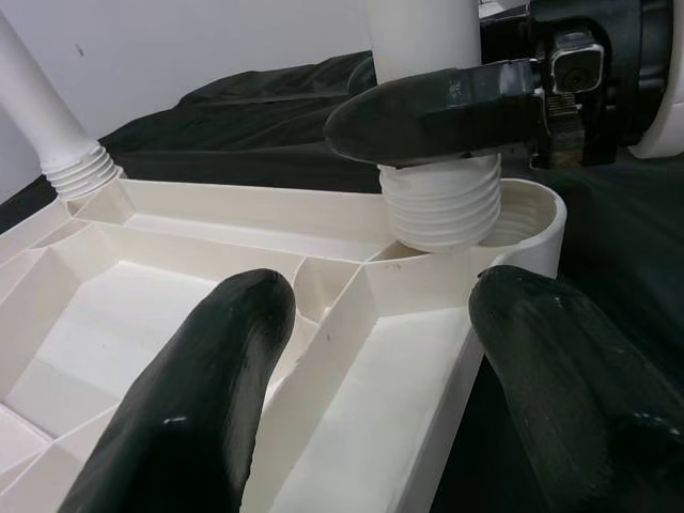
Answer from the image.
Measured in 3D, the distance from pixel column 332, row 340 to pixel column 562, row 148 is ten centimetres.
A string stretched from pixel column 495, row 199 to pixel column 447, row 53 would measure five centimetres.
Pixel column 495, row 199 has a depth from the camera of fifteen centimetres.
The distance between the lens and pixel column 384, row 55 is twelve centimetres.
